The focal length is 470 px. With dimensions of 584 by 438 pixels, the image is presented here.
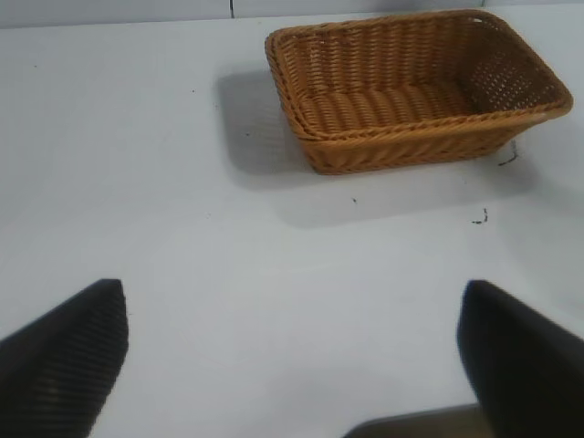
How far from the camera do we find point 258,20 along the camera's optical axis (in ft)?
2.271

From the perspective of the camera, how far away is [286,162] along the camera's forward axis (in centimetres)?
51.1

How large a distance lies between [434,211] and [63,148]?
15.73 inches

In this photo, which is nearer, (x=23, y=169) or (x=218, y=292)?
(x=218, y=292)

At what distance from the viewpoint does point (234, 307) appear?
0.402 m

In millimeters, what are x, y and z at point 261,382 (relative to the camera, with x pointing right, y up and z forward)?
(-28, -135, 362)

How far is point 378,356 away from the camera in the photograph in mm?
377

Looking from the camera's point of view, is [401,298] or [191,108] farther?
[191,108]

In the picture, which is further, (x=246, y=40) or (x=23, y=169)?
(x=246, y=40)

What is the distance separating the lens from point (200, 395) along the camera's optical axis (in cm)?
35.5

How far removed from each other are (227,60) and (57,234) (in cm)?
31.6

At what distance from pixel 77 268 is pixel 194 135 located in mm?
194

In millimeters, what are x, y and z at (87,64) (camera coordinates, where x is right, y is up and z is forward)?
(-271, 184, 612)

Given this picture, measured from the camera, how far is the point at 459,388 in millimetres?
364

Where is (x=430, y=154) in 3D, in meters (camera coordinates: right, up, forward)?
(0.137, 0.054, 0.490)

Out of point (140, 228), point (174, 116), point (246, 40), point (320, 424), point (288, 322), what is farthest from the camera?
point (246, 40)

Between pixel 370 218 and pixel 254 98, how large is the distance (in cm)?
22.7

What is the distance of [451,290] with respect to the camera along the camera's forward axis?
0.417 m

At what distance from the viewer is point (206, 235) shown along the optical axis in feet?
1.468

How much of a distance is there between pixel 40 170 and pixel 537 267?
0.499m

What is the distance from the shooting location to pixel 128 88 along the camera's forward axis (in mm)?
584

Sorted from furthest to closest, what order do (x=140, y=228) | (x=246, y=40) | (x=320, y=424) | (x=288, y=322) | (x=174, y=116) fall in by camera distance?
(x=246, y=40) → (x=174, y=116) → (x=140, y=228) → (x=288, y=322) → (x=320, y=424)

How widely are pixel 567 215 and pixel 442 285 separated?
16.3cm
